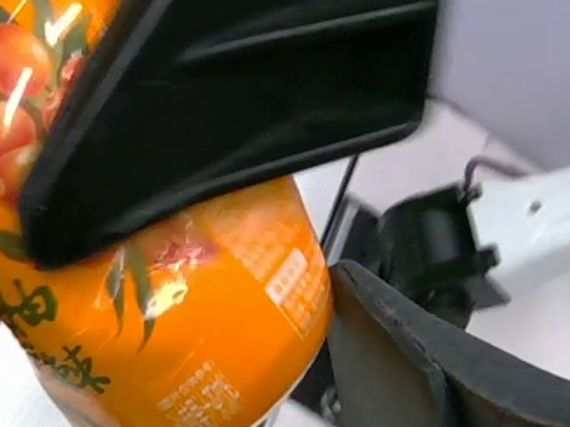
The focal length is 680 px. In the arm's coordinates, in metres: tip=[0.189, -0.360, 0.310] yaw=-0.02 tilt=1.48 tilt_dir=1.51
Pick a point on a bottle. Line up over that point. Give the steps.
Bottle: at (172, 337)
Going straight down, the gripper lands at: (164, 273)
Gap right in the image ≈ -0.007 m
Gap up in the image ≈ -0.024 m
Image right, in the arm's axes = (cos(yaw), sin(yaw)) = (cos(-0.02), sin(-0.02)) = (1.000, -0.020)
Image up, in the arm's axes = (-sin(yaw), cos(yaw)) = (0.020, 1.000)
Move = gap right * image right + gap up * image up = -0.007 * (1.000, -0.020) + (-0.024) * (0.020, 1.000) = (-0.007, -0.024) m
Goal = tip + move = (0.189, -0.360) + (-0.007, -0.024) = (0.182, -0.384) m
Length of the move = sqrt((-0.007)^2 + (-0.024)^2) = 0.025 m
Lined up already (within 0.02 m)? 0.025 >= 0.02, so no
